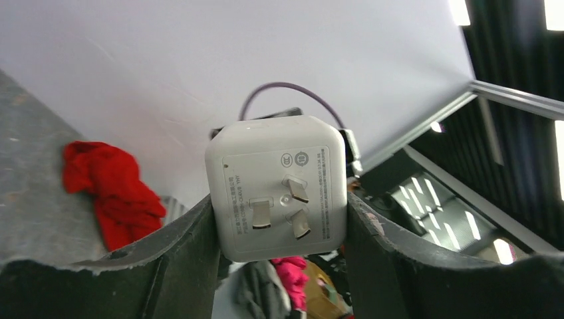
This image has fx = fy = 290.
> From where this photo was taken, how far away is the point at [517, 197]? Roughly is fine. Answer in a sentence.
The depth of the point at [517, 197] is 364 cm.
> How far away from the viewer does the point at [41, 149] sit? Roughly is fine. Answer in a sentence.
The range from the camera to the point at [41, 149] is 53 cm.
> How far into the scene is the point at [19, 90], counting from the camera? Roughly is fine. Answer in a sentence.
Relative to the camera, the point at [19, 90] sits at a depth of 57 cm.
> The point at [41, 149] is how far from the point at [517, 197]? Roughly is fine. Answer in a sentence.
As the crow flies, the point at [517, 197] to the point at [41, 149] is 464 cm.
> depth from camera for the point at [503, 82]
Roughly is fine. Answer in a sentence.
In this image, the depth of the point at [503, 82] is roughly 285 cm.
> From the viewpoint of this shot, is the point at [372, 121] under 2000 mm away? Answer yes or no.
Yes
